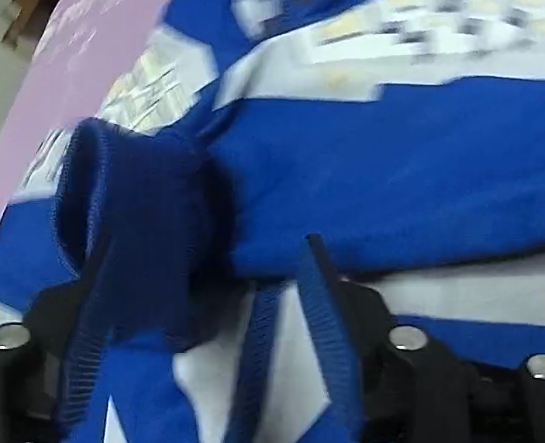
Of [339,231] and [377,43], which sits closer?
[339,231]

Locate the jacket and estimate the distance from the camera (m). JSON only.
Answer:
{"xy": [482, 148], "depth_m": 0.144}

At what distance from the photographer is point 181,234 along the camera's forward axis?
0.542 feet

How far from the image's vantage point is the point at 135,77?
31.8cm

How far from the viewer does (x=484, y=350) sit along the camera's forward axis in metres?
0.126

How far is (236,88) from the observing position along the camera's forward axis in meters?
0.218

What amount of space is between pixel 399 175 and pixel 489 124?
1.41 inches

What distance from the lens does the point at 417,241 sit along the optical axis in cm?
14.4

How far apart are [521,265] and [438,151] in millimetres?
49

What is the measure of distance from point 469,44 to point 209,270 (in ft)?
0.451

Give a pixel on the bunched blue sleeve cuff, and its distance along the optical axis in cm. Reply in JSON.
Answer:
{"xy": [135, 188], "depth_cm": 14.6}

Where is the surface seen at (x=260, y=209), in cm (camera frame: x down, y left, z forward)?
(-0.5, 0.5, 19.1)

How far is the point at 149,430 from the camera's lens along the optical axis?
0.604 ft

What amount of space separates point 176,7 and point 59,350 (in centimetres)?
27.5

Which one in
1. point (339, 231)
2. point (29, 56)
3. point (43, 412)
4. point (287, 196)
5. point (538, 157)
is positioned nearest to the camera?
point (43, 412)

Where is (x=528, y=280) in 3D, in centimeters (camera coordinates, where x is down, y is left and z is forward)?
(2.0, -7.6, 12.6)

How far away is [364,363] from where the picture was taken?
3.10 inches

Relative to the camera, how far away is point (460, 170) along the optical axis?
146mm

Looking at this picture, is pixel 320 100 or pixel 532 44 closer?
pixel 532 44
